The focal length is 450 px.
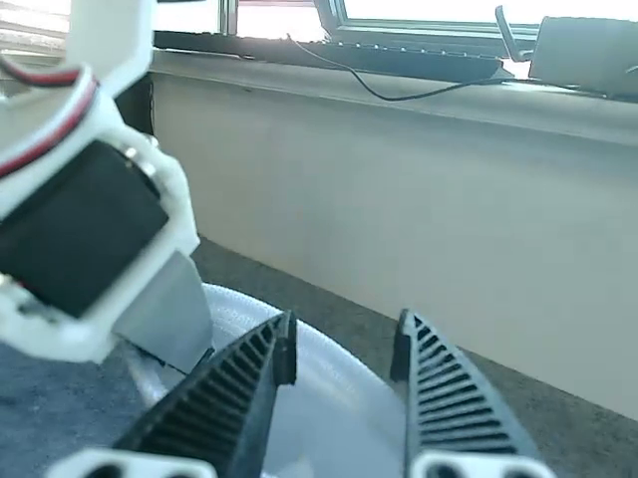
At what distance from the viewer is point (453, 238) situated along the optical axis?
0.47m

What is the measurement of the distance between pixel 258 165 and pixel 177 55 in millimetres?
171

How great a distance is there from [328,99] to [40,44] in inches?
14.57

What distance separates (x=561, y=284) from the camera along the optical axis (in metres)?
0.42

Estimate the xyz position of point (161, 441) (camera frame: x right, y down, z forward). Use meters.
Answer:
(-0.030, 0.036, 0.079)

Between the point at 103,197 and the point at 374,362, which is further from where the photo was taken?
the point at 374,362

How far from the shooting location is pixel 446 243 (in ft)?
1.55

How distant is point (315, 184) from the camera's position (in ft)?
1.79

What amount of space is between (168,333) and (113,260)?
0.104 feet

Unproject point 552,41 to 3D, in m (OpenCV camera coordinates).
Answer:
(0.177, -0.159, 0.361)

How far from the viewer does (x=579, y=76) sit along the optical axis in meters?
0.35

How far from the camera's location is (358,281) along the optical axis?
1.835ft

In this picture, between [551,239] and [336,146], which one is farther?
[336,146]

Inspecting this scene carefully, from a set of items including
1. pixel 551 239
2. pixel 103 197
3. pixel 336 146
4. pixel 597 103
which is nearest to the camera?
pixel 103 197

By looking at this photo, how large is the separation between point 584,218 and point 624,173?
48 mm

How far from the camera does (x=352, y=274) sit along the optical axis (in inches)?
22.09

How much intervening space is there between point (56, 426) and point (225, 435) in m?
0.34

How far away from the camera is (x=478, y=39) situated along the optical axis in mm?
745

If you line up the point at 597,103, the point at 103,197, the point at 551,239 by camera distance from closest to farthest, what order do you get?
the point at 103,197 → the point at 597,103 → the point at 551,239

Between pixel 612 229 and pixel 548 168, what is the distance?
2.83 inches

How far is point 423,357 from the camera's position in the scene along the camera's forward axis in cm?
10.7

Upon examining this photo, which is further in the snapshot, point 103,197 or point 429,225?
point 429,225

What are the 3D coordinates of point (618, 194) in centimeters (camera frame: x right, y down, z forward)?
(23.2, -3.6, 36.5)
